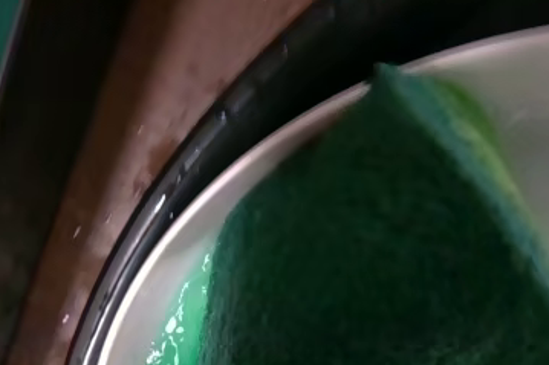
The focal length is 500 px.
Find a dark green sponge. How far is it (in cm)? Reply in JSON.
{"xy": [372, 228], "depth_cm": 8.9}
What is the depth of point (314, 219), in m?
0.088
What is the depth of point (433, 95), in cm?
8.6
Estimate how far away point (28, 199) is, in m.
0.119
